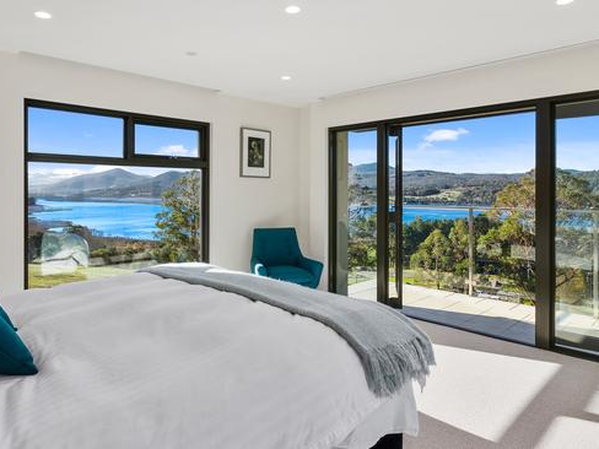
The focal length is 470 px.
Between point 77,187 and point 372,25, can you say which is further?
point 77,187

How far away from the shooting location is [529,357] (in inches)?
141

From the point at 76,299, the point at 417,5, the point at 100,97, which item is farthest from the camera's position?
the point at 100,97

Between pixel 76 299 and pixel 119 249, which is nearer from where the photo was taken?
pixel 76 299

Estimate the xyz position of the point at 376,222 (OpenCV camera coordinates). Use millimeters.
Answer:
(815, -19, 4997)

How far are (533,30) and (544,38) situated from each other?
225 millimetres

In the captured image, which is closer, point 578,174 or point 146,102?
point 578,174

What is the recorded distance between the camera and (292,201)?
18.5 feet

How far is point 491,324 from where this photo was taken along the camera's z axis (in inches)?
175

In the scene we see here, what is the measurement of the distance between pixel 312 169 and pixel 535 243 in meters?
2.56

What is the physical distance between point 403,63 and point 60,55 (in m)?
2.72

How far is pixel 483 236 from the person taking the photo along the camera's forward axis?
190 inches

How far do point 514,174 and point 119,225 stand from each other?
3795 mm

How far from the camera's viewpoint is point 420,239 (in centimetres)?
507

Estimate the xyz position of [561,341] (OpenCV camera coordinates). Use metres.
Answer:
(2.09, 0.94, 3.77)

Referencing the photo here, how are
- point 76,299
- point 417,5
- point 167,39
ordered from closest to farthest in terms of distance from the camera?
point 76,299 → point 417,5 → point 167,39

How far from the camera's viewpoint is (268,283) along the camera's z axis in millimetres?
2572

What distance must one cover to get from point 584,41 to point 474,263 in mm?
2351

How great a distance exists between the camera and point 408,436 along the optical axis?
241 cm

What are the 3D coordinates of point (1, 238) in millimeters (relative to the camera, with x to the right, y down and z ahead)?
(-2295, 109, 3591)

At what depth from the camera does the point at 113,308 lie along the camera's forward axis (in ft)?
6.97

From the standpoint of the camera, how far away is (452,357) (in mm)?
3561

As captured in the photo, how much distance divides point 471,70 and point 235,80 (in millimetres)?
2121
